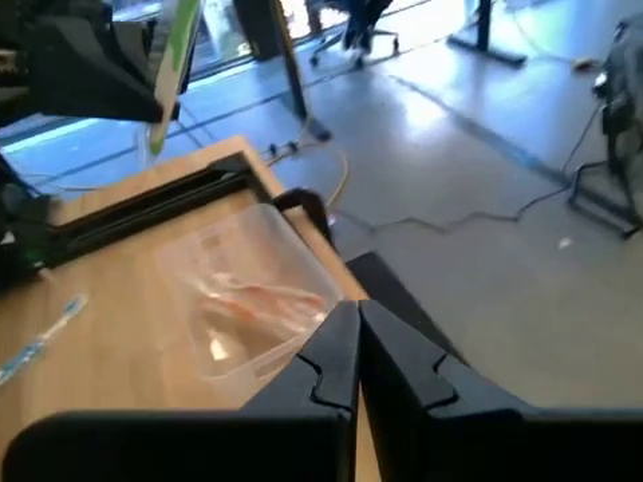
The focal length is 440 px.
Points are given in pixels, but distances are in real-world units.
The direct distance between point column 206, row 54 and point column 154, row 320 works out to 142.3 in.
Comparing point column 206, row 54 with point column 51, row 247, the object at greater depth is point column 206, row 54.
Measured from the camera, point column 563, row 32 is 119.4 in away.
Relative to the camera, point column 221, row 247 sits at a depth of 21.3 in.
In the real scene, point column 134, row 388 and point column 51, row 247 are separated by 12.1 in, point to point.
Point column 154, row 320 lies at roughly 20.0 in from the camera.
